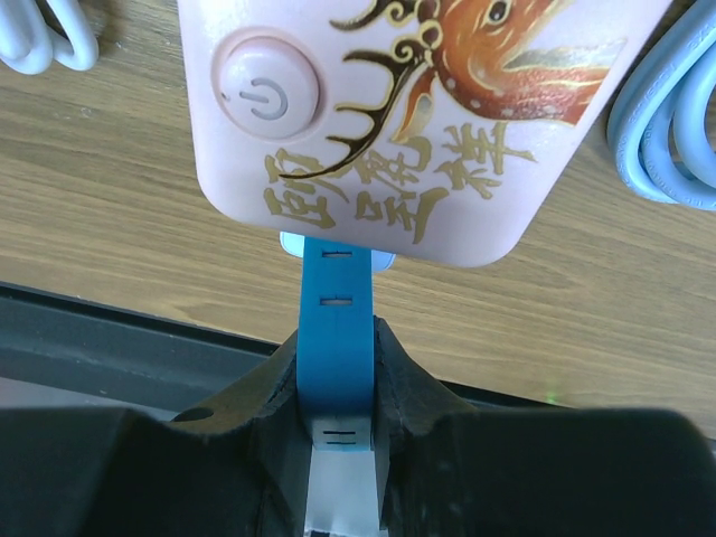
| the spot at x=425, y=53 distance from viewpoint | 5 cm. |
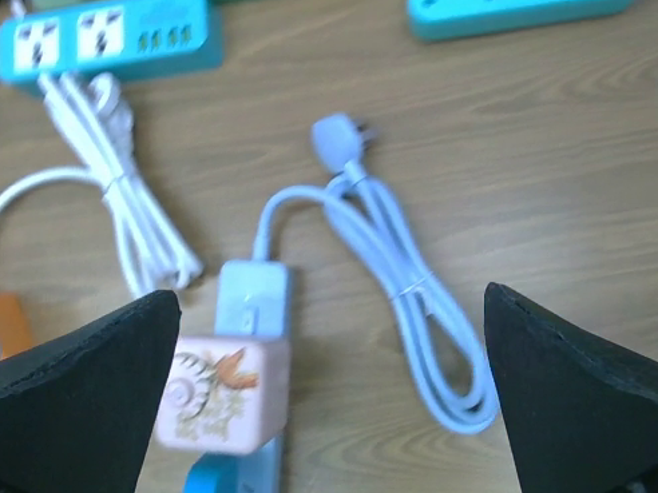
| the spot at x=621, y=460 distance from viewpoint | 8 cm. |
